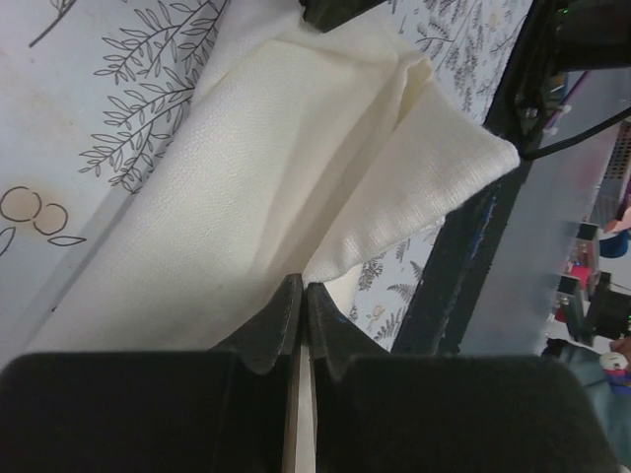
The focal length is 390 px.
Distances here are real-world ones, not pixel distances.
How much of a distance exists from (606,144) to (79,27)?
881mm

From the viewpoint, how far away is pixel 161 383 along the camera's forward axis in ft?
0.11

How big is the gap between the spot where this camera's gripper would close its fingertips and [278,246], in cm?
1.9

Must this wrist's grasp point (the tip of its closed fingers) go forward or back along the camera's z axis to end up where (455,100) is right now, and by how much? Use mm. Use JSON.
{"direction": "forward", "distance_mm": 108}

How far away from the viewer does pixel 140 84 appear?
0.381 ft

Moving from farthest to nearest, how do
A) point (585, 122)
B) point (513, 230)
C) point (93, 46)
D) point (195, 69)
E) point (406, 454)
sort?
point (585, 122) → point (513, 230) → point (195, 69) → point (93, 46) → point (406, 454)

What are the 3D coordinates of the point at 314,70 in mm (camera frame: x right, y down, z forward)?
(2, -64, 144)

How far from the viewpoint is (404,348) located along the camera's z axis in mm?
284

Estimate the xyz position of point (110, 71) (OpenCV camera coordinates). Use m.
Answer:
(-0.056, -0.048, 0.110)

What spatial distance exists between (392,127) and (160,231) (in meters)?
0.11

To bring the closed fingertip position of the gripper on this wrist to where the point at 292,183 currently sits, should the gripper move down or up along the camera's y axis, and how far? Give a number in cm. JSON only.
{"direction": "up", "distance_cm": 4.0}

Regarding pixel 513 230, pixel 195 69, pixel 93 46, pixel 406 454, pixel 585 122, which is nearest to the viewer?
pixel 406 454

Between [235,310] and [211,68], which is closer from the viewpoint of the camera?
[211,68]

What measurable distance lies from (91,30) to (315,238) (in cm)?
10.5

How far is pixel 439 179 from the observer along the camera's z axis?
0.441ft

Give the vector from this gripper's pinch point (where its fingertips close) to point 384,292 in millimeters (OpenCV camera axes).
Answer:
(50, 15, 96)

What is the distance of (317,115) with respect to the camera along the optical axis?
15.2 cm

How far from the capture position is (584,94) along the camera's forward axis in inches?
19.45

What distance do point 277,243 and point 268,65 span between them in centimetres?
6.5

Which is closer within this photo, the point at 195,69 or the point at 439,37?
the point at 195,69

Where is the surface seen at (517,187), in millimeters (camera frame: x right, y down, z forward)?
(211, -53, 386)

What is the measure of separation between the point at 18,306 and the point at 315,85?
4.76 inches

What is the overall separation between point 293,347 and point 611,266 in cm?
129.2

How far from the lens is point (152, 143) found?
0.12 metres

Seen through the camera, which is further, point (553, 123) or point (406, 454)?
point (553, 123)

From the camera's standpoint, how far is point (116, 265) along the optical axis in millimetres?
113

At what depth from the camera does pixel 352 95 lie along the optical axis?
6.32 inches
